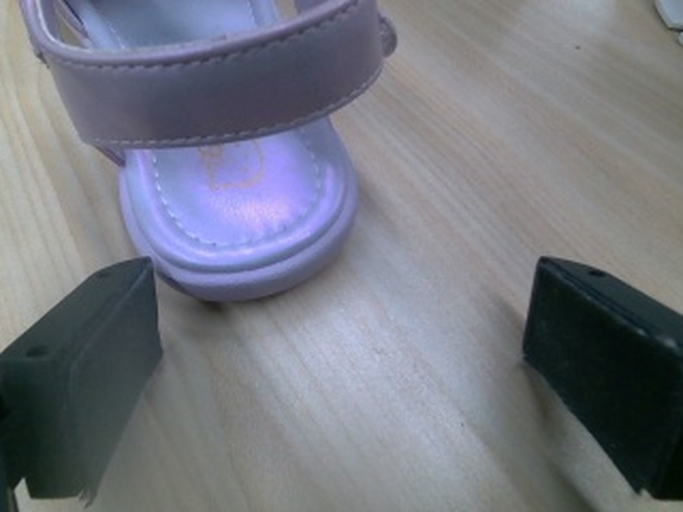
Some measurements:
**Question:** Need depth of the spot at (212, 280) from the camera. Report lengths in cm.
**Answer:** Estimated at 9.8 centimeters.

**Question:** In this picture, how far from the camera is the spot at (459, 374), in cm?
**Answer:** The spot at (459, 374) sits about 10.3 centimeters away.

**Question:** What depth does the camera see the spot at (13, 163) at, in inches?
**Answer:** Somewhere near 4.8 inches.

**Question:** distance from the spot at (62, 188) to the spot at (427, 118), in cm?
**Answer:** About 10.5 centimeters.

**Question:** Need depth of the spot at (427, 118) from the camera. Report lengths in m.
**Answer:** Somewhere near 0.138 meters.

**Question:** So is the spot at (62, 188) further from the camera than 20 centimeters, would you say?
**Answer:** no

